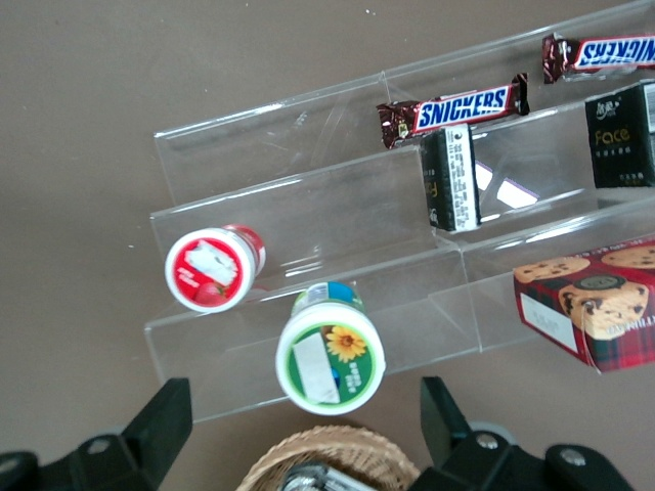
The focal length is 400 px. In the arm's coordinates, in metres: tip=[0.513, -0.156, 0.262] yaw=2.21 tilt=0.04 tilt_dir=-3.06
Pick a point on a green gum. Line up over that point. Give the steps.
Green gum: pixel (331, 359)
Spot straight below the gripper: (311, 347)
Offset right in the picture ≈ 0.010 m
Offset up in the picture ≈ -0.007 m
Picture right, in the arm's axes = (cos(yaw), sin(yaw)) = (cos(2.21), sin(2.21)) = (-0.597, 0.803)
Picture up, in the arm's axes = (-sin(yaw), cos(yaw)) = (-0.803, -0.597)
Move = offset right · picture right + offset up · picture up = 0.010 · (-0.597, 0.803) + (-0.007) · (-0.803, -0.597) = (0.000, 0.012) m
New position = tip + move = (0.513, -0.156) + (0.000, 0.012) = (0.513, -0.144) m
Length of the move = √(0.000² + 0.012²) = 0.012 m
Lined up before the move (within 0.02 m)? 0.012 < 0.02, so yes
